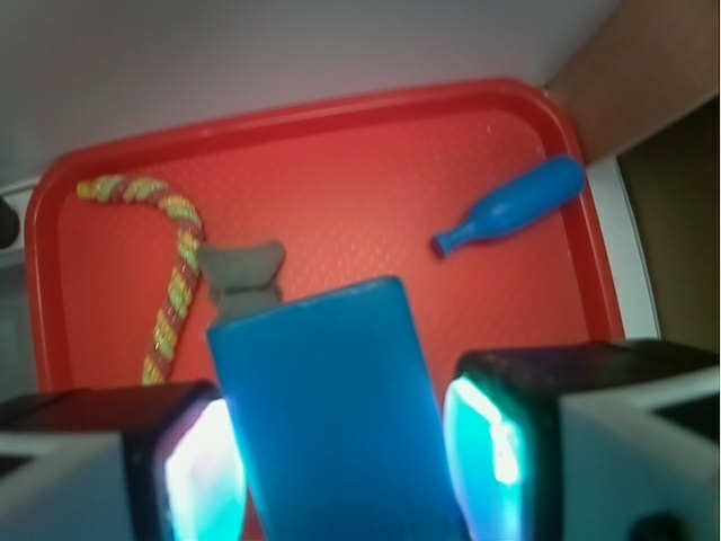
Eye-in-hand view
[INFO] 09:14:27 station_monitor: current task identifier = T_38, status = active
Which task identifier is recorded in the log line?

T_38

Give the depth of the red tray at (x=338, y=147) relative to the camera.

Approximately 28.0 cm.

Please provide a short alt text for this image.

A gripper holds a blue rectangular object above a tray with a few small items on it.

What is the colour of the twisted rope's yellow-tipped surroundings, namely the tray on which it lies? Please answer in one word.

Red

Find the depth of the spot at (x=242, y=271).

Approximately 24.3 cm.

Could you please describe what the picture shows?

The picture shows a close view of a gripper with a blue rectangular object between its fingers, above a tray holding a twisted rope, a grey object and a bottle-shaped item.

